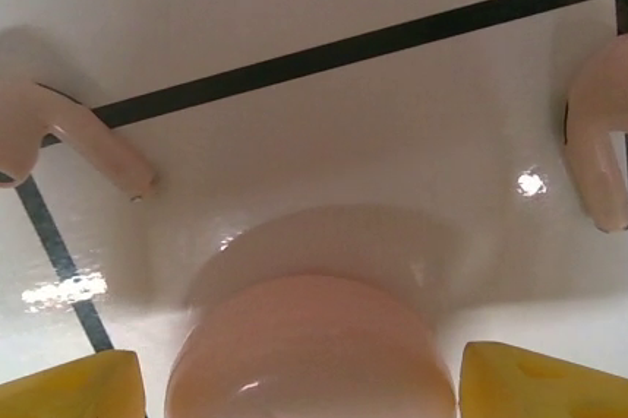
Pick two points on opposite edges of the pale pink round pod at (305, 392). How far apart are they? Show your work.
True size ≈ 4.6 cm
Endpoints: (167, 392), (453, 392)
Size in pixels = 453 - 167 = 286 px
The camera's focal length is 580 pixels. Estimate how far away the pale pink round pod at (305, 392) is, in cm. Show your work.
Depth = focal length * true size / size in pixels = 580 * 4.6 / 286 = 9.3 cm
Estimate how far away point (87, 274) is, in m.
0.104
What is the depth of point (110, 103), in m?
0.092
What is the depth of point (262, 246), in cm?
10.1
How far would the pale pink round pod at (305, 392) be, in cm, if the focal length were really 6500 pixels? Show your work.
Depth = focal length * true size / size in pixels = 6500 * 4.6 / 286 = 104.5 cm
